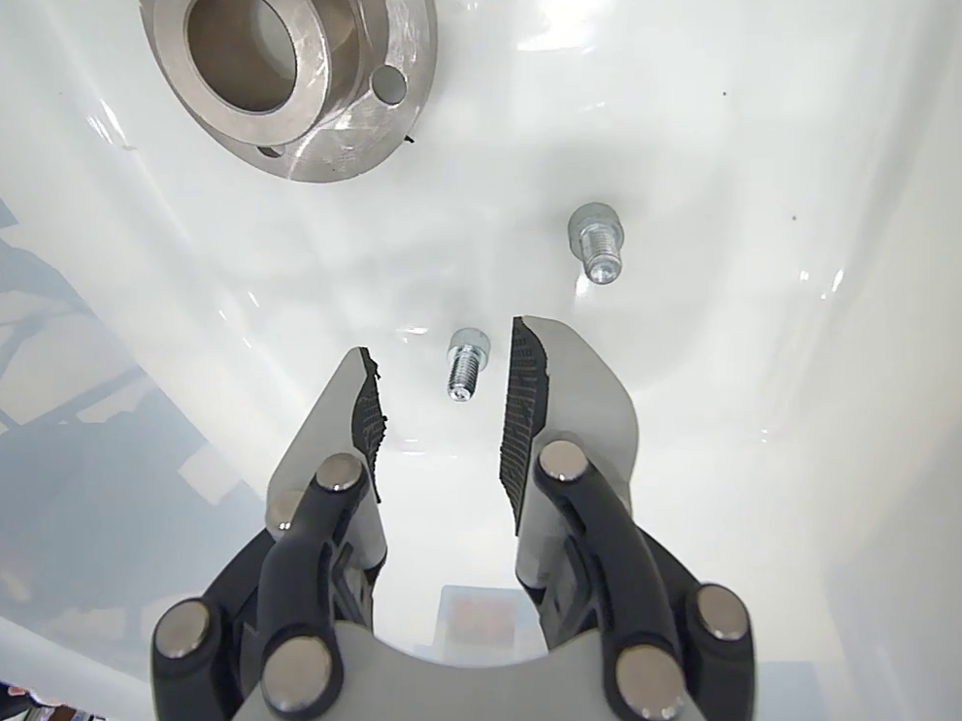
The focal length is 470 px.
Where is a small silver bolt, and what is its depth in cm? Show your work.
Location: (471, 363)
Edge pixels: (461, 402), (471, 328)
Size in the image = √((471 - 461)² + (402 - 328)²) = 75 px
Real size ≈ 2.3 cm
Distance = focal length · real size / size in the image = 470 · 2.3 / 75 = 14.4 cm
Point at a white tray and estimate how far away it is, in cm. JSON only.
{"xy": [802, 350], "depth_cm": 12.9}
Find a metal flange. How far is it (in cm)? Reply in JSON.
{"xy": [286, 18], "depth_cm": 6.9}
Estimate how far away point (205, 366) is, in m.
0.17
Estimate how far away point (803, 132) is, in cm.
9.0
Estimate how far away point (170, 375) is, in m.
0.17
